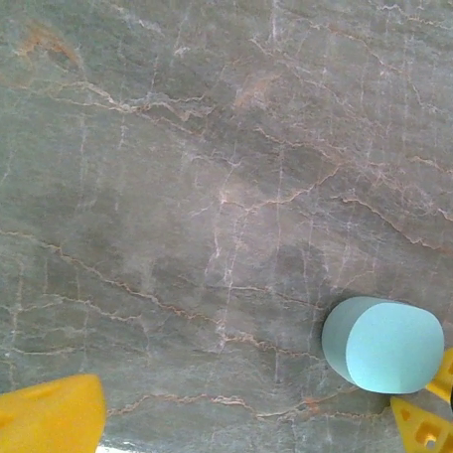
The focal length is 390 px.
Quick one: is the case under 2.9 cm wide?
Nope.
From end to end, how long is the case?
Around 5.9 cm.
